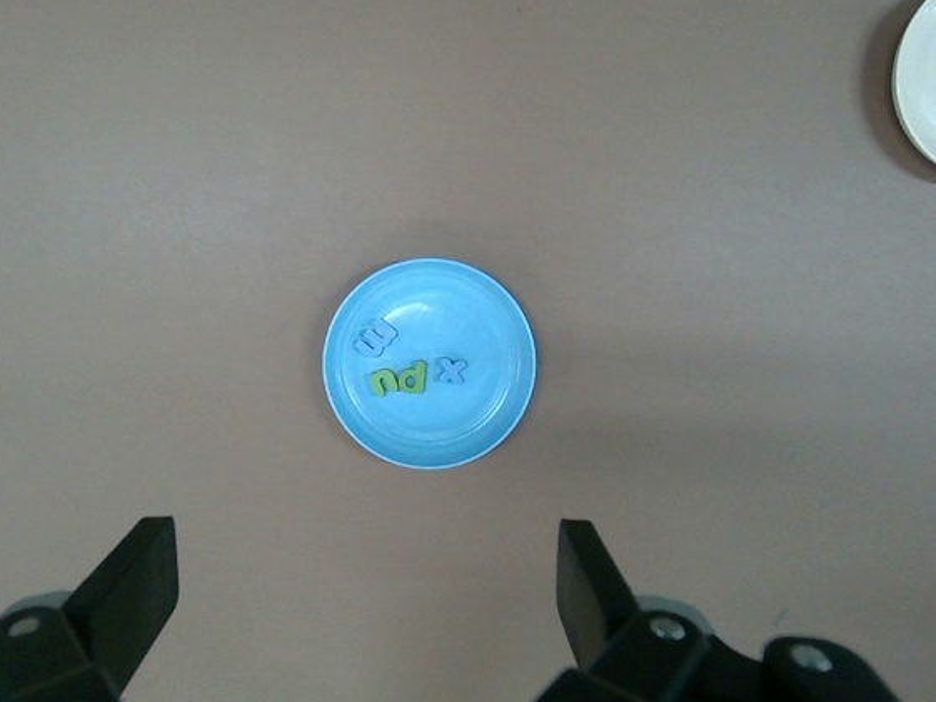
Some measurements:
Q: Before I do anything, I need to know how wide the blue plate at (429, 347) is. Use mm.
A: 198 mm
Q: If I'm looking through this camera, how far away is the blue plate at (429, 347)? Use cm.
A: 62.5 cm
